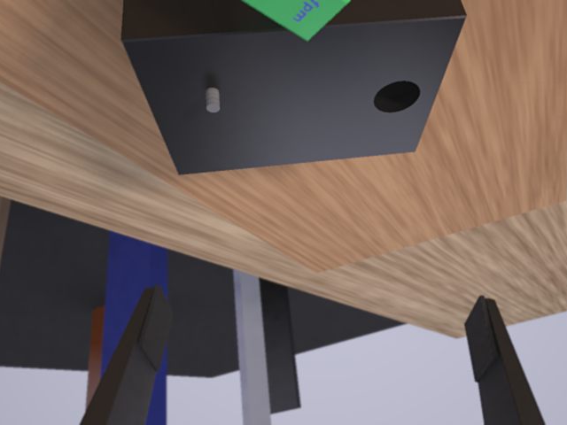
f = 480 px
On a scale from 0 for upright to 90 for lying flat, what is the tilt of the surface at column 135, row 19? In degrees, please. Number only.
0
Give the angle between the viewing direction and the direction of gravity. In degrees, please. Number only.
63
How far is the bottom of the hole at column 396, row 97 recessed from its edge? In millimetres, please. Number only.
8
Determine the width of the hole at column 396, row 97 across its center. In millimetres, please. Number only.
17
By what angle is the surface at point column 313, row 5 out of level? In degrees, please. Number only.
0
